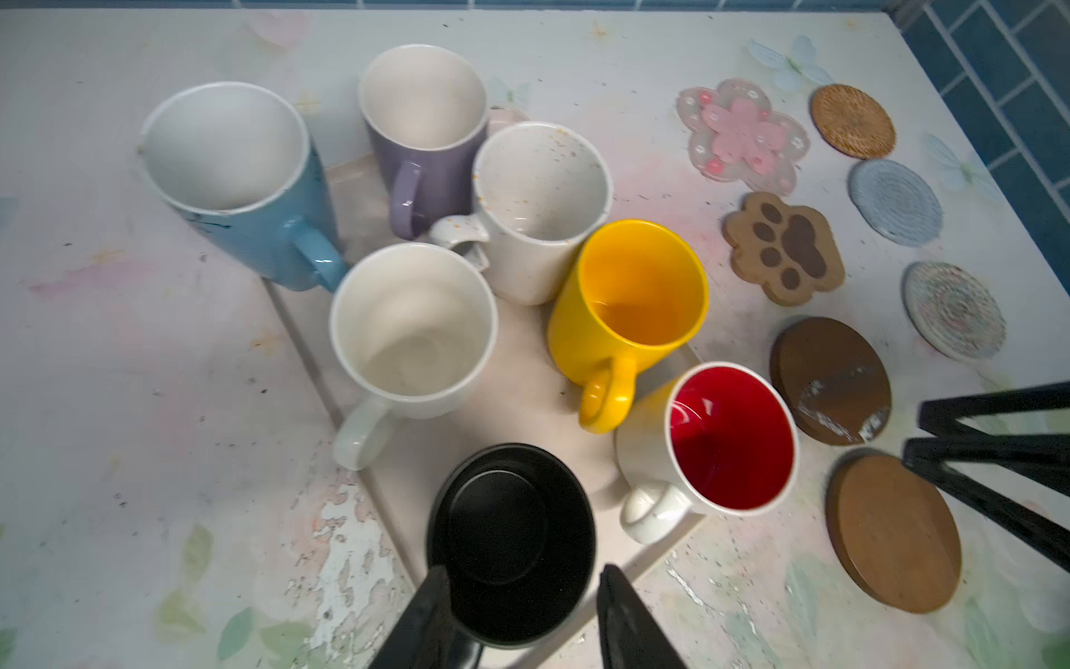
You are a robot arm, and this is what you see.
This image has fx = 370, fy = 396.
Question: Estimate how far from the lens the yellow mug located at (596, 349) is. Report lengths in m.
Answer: 0.234

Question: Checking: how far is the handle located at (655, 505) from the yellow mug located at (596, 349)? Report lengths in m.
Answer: 0.092

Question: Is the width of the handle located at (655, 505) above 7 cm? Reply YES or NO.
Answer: NO

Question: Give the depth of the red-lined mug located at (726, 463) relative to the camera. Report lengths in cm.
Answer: 26.4

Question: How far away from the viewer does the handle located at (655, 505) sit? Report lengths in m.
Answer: 0.221

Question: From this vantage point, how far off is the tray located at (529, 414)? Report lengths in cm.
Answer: 29.1

